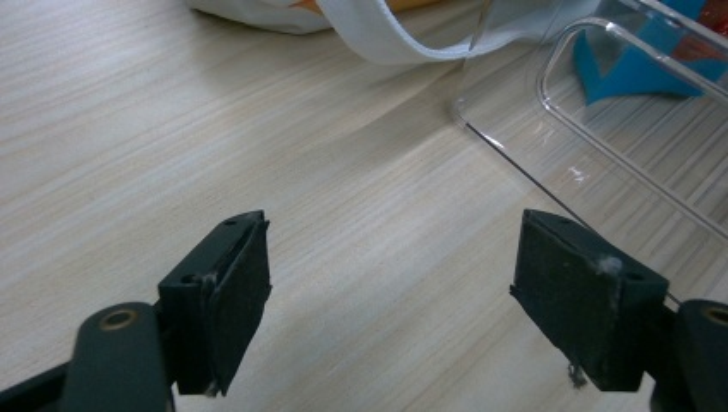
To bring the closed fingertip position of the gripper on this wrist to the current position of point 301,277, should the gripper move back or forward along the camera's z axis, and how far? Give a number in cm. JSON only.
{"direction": "forward", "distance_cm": 2.1}

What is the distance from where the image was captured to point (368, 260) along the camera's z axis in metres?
0.140

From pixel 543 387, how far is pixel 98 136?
0.199m

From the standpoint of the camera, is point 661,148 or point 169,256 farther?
point 661,148

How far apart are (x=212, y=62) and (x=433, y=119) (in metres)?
0.114

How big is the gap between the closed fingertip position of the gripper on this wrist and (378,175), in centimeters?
5.0

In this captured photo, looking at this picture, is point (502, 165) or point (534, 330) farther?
point (502, 165)

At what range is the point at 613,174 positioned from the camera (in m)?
0.169

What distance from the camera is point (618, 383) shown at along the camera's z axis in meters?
0.069

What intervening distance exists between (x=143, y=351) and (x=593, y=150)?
0.630ft

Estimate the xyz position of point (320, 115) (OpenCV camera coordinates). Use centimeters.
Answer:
(-2.1, -4.2, 17.4)

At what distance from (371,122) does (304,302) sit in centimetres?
8.8

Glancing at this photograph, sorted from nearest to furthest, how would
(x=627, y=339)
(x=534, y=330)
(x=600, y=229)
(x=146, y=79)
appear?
(x=627, y=339), (x=534, y=330), (x=600, y=229), (x=146, y=79)

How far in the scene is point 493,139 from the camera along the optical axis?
0.570 ft

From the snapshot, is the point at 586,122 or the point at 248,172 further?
the point at 586,122

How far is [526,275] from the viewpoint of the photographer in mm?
92

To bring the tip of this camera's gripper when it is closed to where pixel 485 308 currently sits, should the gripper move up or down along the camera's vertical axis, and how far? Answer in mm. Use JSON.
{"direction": "down", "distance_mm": 29}

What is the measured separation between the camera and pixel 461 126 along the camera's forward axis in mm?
177

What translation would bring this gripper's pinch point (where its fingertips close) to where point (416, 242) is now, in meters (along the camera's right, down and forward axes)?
(0.011, 0.007, 0.031)

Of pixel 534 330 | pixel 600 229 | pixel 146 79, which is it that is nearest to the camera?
pixel 534 330

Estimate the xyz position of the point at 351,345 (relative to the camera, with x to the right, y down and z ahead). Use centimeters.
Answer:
(-0.4, 4.6, 12.4)

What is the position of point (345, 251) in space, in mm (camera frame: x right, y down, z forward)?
(-7, 17, 141)

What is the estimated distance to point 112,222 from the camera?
14.0cm

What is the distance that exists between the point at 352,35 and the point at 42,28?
0.570 ft

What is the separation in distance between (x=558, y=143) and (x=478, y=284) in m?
0.086

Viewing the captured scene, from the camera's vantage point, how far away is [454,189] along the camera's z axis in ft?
0.520

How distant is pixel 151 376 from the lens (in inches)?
1.94
